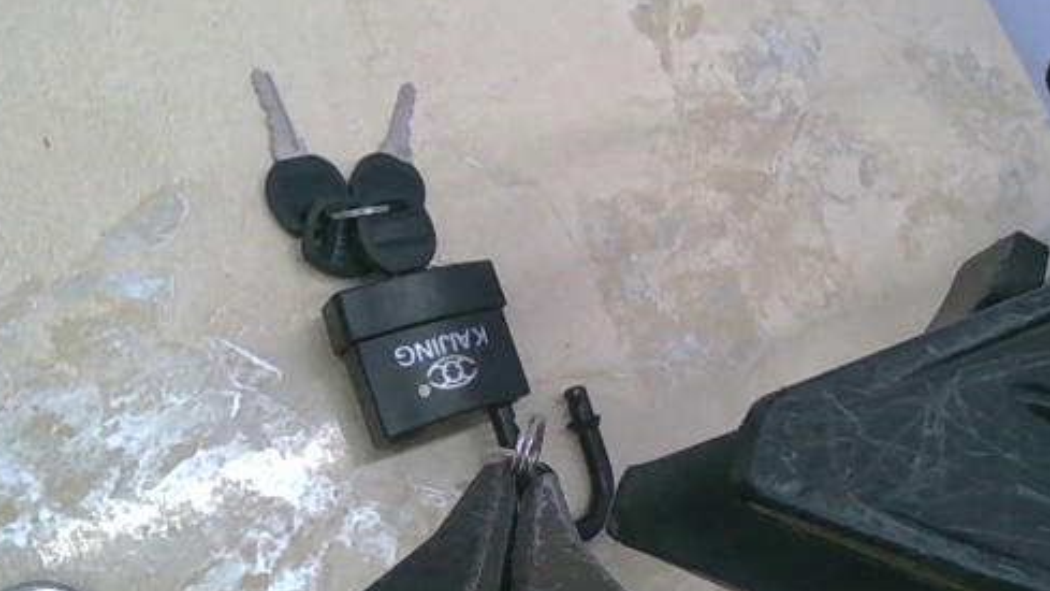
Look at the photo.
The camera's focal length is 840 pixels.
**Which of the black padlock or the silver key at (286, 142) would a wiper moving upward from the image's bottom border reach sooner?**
The black padlock

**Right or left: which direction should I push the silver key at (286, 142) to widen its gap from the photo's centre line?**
Left

